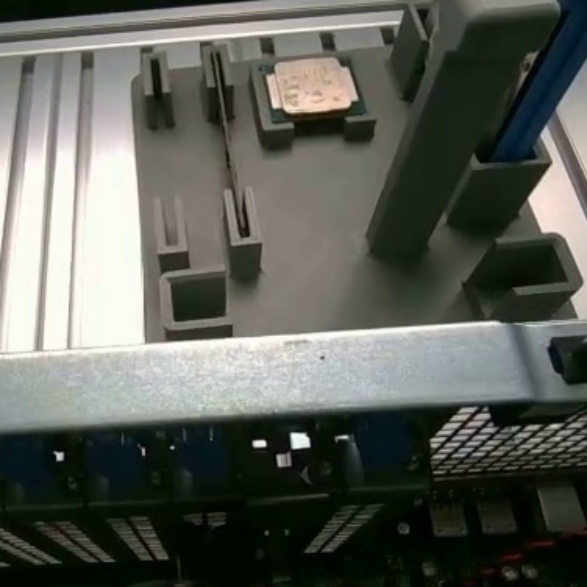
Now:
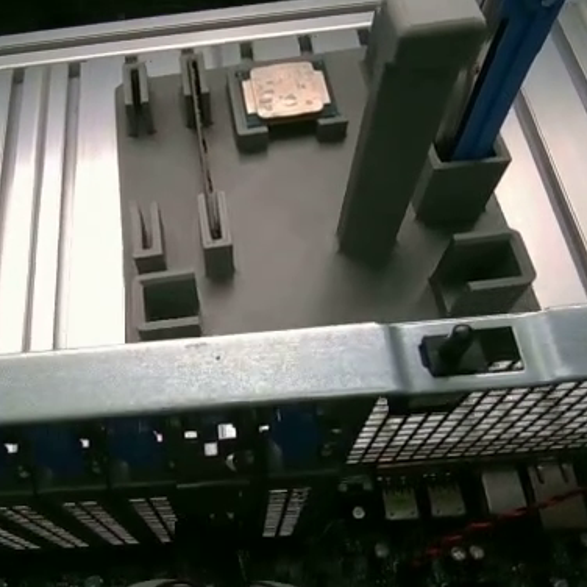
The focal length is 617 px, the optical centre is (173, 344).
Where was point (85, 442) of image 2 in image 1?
[142, 450]
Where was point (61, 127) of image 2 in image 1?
[74, 117]
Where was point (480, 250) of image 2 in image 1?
[522, 254]
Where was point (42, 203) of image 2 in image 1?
[55, 196]
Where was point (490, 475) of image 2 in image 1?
[546, 490]
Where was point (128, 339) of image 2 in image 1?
[151, 339]
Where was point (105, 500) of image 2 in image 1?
[158, 515]
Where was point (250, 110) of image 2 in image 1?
[275, 105]
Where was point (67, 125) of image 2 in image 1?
[81, 116]
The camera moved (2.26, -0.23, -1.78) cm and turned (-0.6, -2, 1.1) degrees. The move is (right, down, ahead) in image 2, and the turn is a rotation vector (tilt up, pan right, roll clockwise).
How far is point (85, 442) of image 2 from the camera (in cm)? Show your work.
Same point in image 1: (142, 450)
Lens distortion: small
With the camera's turn undone = (142, 450) rotated by (0.6, 2, -1.1) degrees = (166, 444)
Disparity in x = 166 − 85 = 81 px
Pixels from centre = 166 − 173 = -7 px
Depth = (focal length × move right − pixels from centre × move ahead) ÷ disparity = (617 × 2.26 − (-7) × (-1.78)) ÷ 81 = (1394.42 − 12.46) ÷ 81 = 1381.96 ÷ 81 = 17.1 cm
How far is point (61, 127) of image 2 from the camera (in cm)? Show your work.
Same point in image 1: (74, 117)
Lens distortion: small
With the camera's turn undone = (74, 117) rotated by (0.6, 2, -1.1) degrees = (91, 113)
Disparity in x = 91 − 61 = 30 px
Pixels from centre = 91 − 173 = -82 px
Depth = (focal length × move right − pixels from centre × move ahead) ÷ disparity = (617 × 2.26 − (-82) × (-1.78)) ÷ 30 = (1394.42 − 145.96) ÷ 30 = 1248.46 ÷ 30 = 41.6 cm
